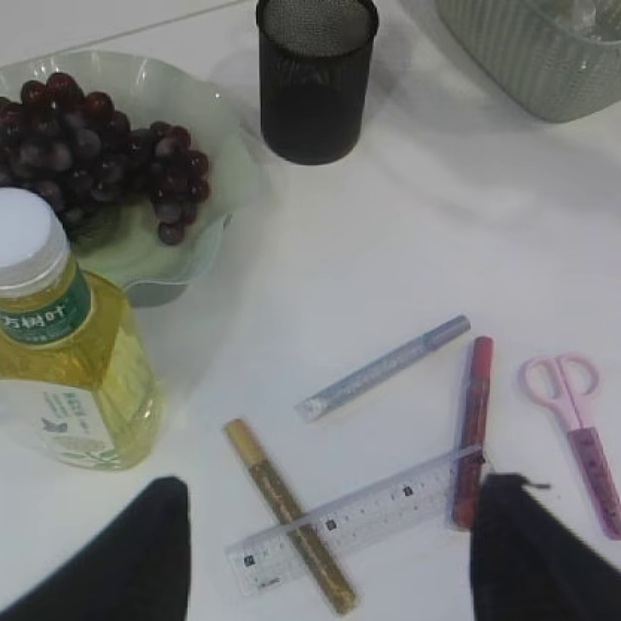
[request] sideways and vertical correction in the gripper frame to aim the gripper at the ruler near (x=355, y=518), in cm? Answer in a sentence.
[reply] Shift 1.8 cm right and 18.8 cm down.
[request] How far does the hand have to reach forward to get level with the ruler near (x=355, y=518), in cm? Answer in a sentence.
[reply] The ruler near (x=355, y=518) is 26.6 cm ahead.
